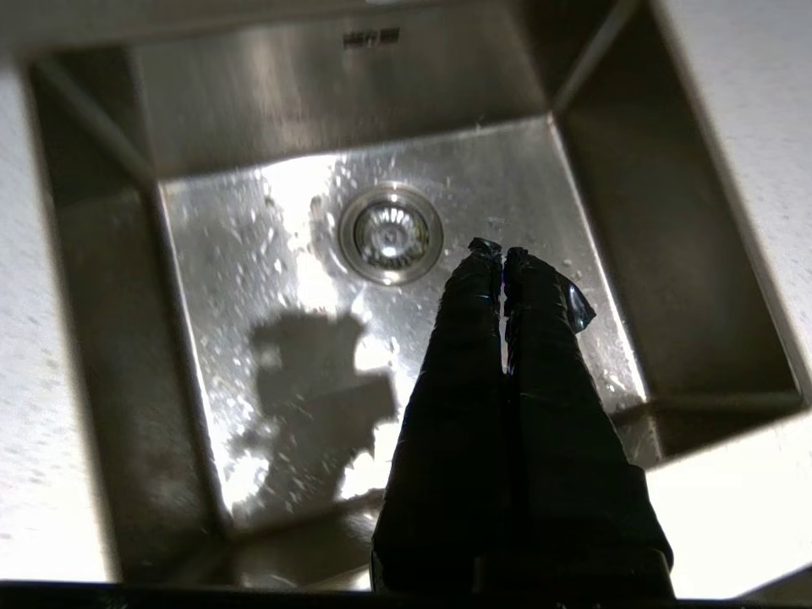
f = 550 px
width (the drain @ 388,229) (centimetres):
11.4
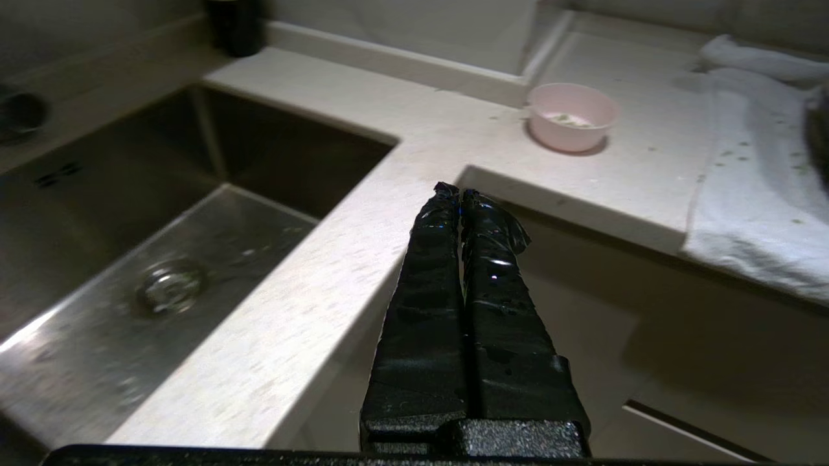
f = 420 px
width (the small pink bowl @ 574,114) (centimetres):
12.0
